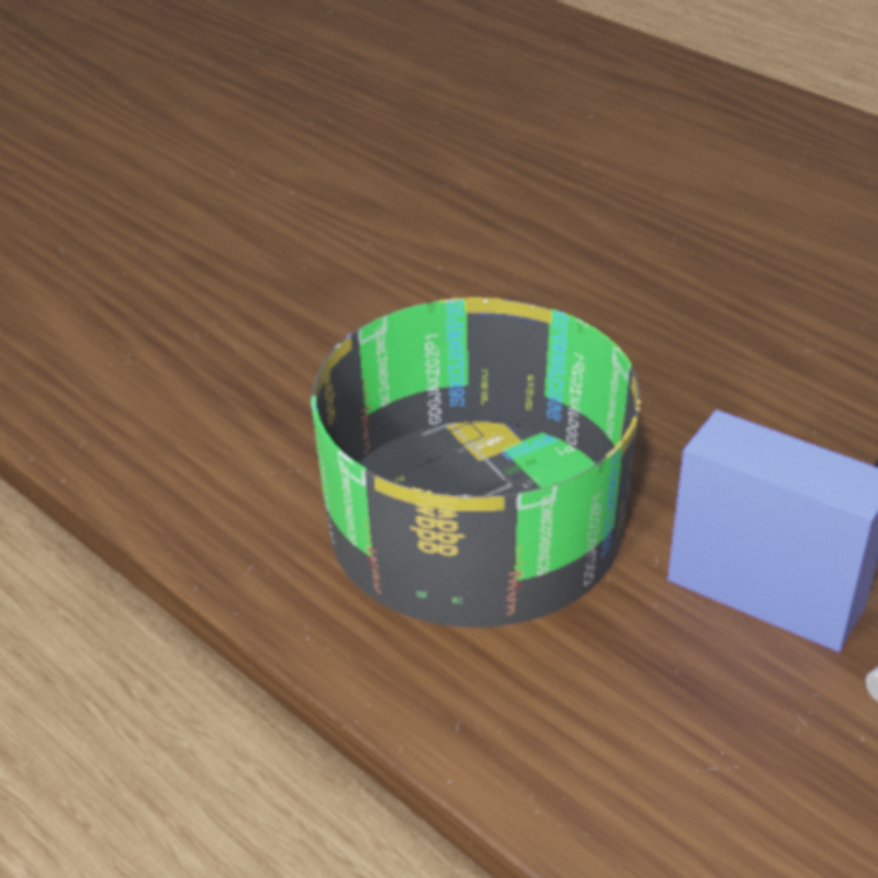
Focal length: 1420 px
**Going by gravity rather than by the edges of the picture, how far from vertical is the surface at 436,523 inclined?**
Roughly 1 degree.

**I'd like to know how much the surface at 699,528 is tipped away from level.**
Roughly 90 degrees.

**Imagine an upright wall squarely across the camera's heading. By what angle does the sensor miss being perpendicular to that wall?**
Roughly 51 degrees.

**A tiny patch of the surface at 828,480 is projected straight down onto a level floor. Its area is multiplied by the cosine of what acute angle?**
Roughly 0 degrees.

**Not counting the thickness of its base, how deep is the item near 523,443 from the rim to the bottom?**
Roughly 10 cm.

